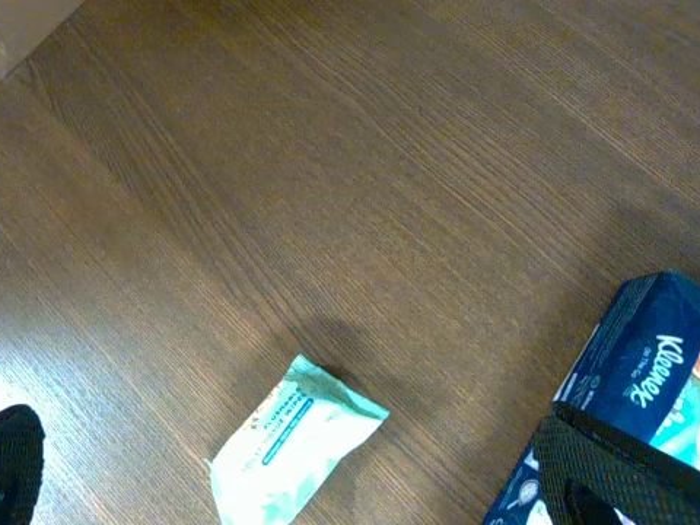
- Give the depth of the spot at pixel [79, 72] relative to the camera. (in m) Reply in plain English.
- That's 0.396 metres.
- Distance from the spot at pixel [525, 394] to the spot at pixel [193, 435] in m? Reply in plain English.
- Just about 0.234 metres.
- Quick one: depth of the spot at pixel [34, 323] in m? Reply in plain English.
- I'd estimate 0.351 metres.
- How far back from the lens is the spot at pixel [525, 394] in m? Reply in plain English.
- Its depth is about 0.332 metres.
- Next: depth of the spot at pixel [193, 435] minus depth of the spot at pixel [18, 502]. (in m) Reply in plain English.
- 0.261 metres.
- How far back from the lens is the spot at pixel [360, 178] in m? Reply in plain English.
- Its depth is about 0.368 metres.
